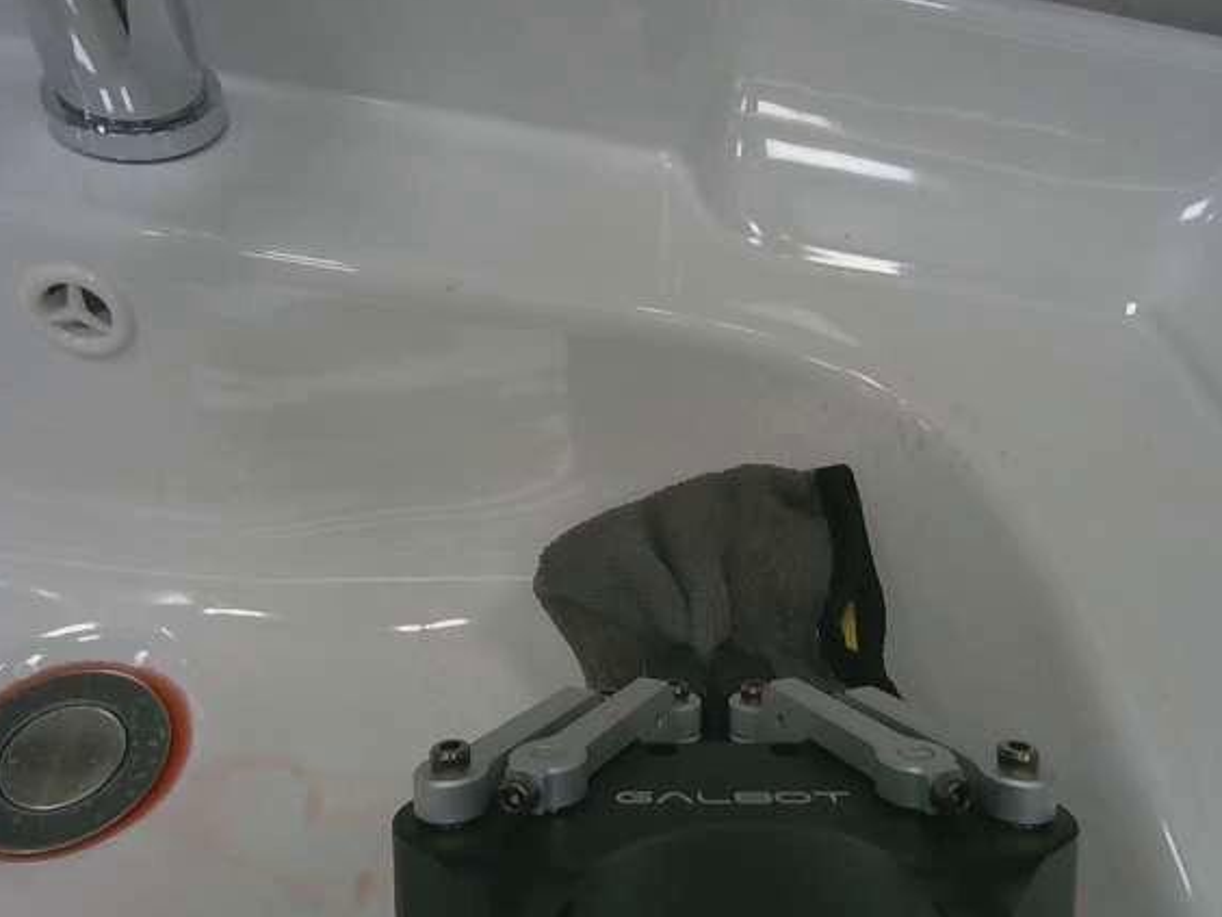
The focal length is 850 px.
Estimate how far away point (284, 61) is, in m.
0.268
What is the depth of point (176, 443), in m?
0.282
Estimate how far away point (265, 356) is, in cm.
26.0
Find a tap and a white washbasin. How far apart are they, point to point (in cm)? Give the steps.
Tap: pixel (131, 94), depth ≈ 24.2 cm
White washbasin: pixel (592, 228), depth ≈ 27.0 cm
Gap in the image plane ≈ 13.5 cm
Depth gap = 27.0 - 24.2 = 2.8 cm
Total distance = sqrt(gap in the image plane^2 + depth gap^2) = sqrt(13.5^2 + 2.8^2) = 13.8 cm
